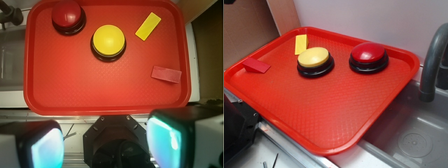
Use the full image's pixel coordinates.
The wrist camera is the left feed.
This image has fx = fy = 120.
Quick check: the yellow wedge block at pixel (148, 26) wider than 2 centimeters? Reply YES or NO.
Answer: YES
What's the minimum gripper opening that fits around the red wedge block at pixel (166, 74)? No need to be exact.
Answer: ~3 centimeters
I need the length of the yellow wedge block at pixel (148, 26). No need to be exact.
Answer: ~7 centimeters
